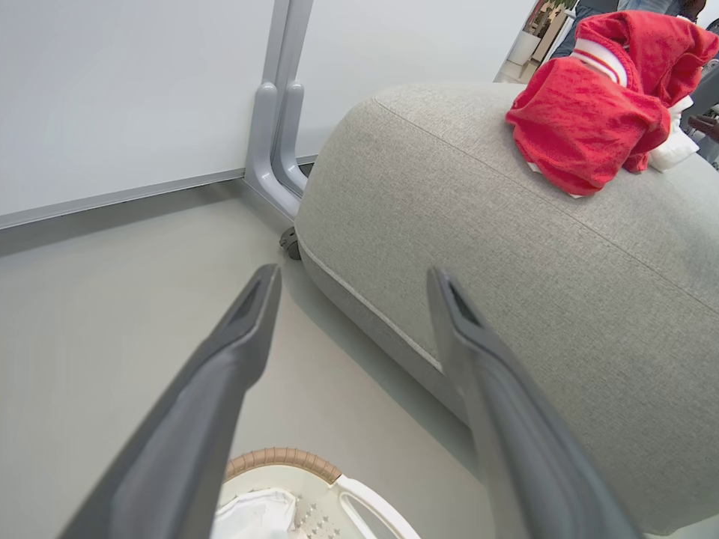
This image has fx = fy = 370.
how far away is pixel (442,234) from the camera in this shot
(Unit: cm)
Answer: It's 37.0 cm away.
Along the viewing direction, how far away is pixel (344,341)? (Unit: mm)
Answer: Close to 555 mm.
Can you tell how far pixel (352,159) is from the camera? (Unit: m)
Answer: About 0.414 m from the camera.
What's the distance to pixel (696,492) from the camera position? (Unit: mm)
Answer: 318 mm or so.
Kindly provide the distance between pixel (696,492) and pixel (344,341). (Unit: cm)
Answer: About 40.4 cm.
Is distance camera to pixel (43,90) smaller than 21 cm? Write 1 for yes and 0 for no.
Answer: 0
